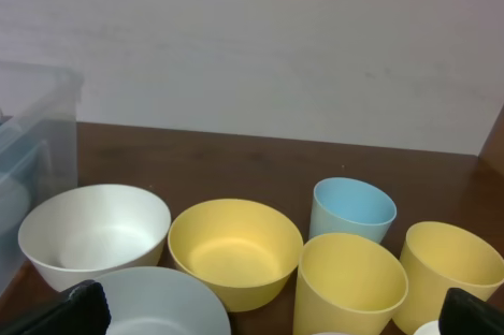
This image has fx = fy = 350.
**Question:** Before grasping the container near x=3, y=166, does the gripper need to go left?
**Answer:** yes

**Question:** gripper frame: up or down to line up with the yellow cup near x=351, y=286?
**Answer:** down

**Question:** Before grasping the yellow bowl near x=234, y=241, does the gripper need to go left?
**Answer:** yes

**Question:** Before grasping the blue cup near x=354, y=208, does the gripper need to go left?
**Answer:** no

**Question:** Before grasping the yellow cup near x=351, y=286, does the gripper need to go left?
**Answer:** no

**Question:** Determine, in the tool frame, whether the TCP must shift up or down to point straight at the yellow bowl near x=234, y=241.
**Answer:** down

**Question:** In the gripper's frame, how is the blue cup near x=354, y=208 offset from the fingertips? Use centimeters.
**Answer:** right by 8.5, then down by 9.6, then forward by 24.1

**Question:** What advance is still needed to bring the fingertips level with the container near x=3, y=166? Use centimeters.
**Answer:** 15.2

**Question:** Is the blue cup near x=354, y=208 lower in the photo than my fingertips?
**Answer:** no

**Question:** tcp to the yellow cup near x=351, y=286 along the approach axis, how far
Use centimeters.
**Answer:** 15.3

